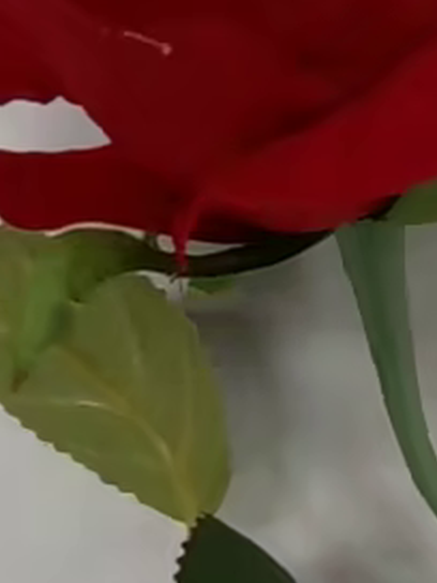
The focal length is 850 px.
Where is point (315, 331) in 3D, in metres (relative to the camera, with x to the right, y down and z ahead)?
(0.016, 0.007, 0.135)

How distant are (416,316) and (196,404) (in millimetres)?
37

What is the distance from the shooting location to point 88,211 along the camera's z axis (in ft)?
0.35

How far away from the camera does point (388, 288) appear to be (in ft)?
0.35

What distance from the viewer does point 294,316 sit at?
136 mm

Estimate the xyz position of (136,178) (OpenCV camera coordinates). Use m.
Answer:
(-0.010, -0.013, 0.106)

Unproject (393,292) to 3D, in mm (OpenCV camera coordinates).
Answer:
(22, 0, 107)

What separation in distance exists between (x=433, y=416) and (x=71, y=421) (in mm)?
59

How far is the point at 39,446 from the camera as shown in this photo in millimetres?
159

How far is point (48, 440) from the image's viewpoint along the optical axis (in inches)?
5.69

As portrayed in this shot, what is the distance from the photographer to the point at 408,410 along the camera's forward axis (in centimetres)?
11.1

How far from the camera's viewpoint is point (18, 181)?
11.0cm

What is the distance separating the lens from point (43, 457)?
0.520ft

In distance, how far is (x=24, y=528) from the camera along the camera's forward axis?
0.533 ft
